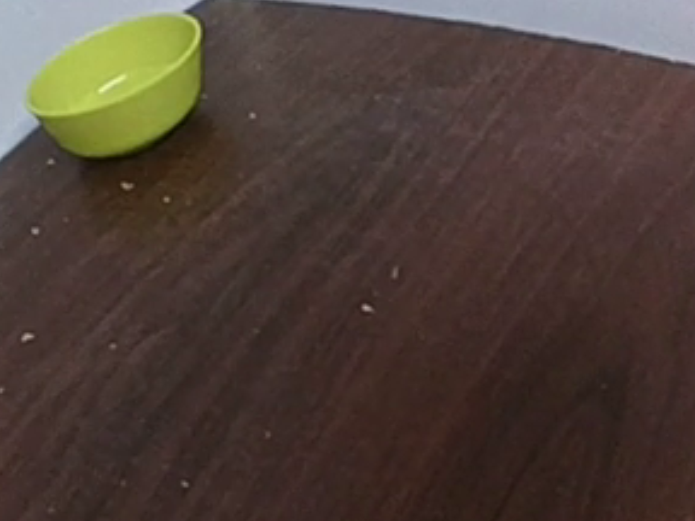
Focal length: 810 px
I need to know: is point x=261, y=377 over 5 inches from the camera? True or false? True.
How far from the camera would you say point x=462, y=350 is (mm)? 321 millimeters.
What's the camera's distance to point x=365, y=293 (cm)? 35.6 centimeters.
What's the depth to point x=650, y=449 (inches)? 10.6 inches.
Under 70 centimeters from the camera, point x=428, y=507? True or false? True.
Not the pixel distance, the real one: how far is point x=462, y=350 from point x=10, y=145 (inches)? 15.1 inches.
